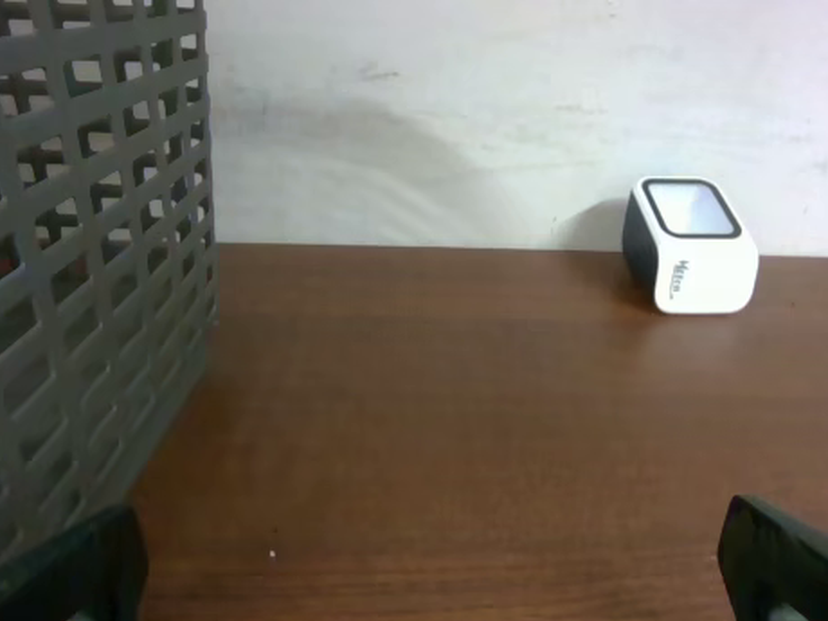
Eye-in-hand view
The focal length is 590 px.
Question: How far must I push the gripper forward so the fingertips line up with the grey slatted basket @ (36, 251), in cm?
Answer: 11.8 cm

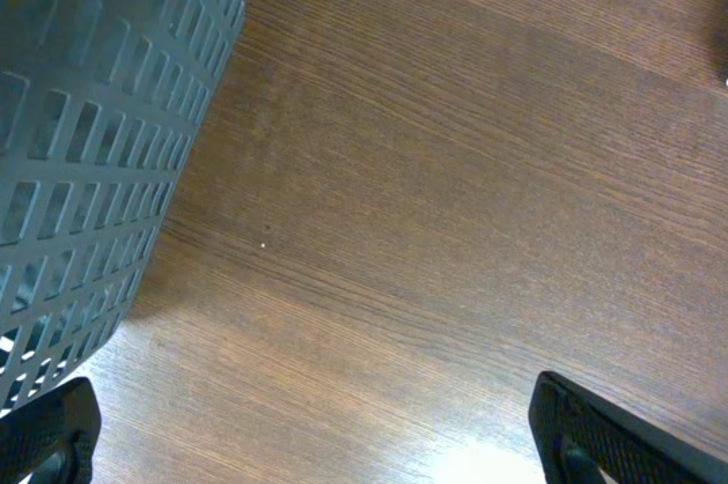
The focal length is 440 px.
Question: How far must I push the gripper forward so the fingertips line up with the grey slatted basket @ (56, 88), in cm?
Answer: 9.3 cm

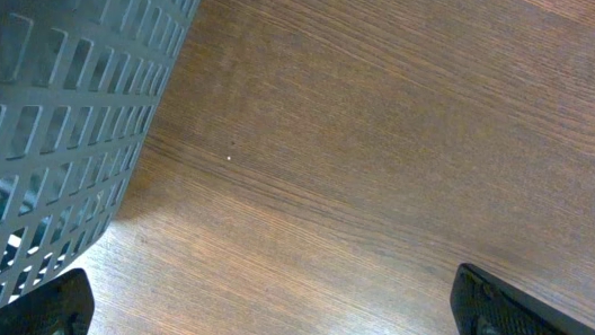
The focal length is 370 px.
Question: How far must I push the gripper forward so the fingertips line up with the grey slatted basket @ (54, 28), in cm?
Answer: 9.1 cm

